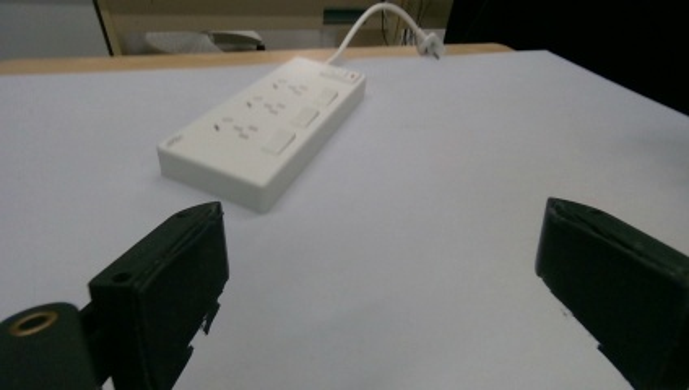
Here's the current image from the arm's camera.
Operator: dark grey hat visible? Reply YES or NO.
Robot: NO
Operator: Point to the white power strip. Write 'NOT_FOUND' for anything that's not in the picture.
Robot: (264, 132)
